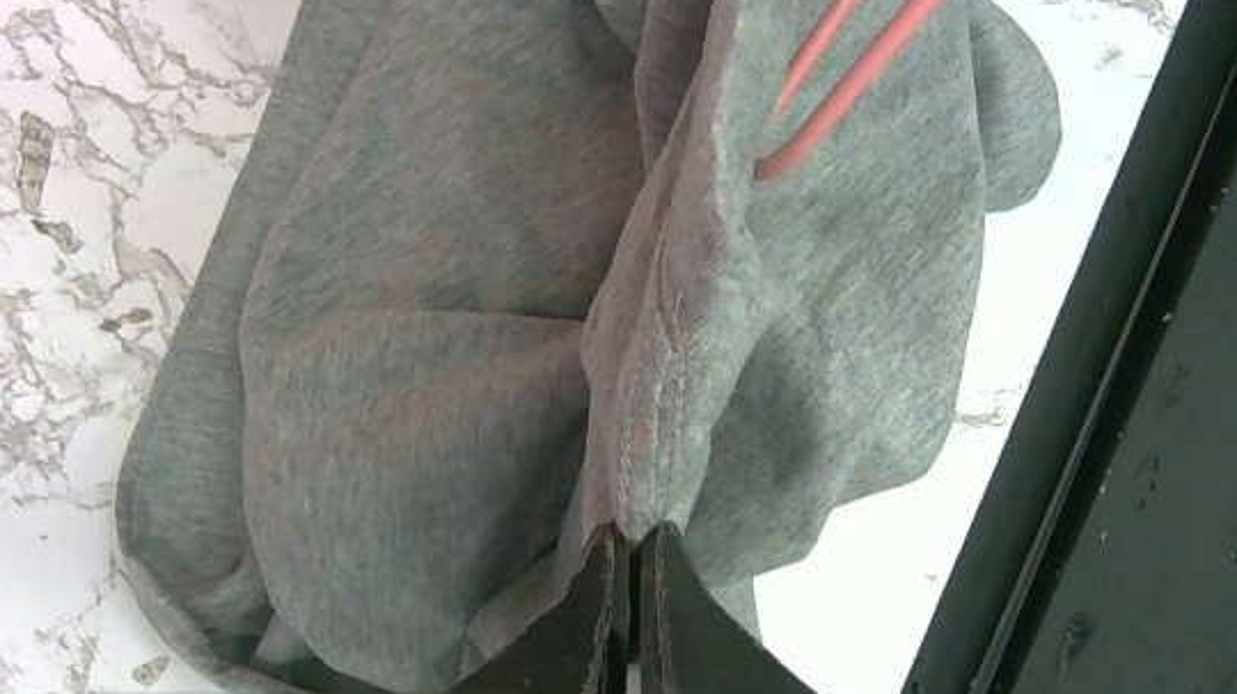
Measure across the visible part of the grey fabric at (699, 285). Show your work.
Real size ≈ 21.1 cm
Opposite edges: (198, 285), (974, 285)
Size in the image = 974 − 198 = 776 px
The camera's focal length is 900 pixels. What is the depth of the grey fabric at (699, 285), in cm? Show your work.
Distance from the camera = focal length × real size ÷ size in the image = 900 × 21.1 ÷ 776 = 24.5 cm
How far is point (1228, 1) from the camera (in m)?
0.29
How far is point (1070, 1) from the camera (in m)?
0.28
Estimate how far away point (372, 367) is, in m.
0.23
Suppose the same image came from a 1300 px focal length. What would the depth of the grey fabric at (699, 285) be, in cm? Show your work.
Distance from the camera = focal length × real size ÷ size in the image = 1300 × 21.1 ÷ 776 = 35.3 cm
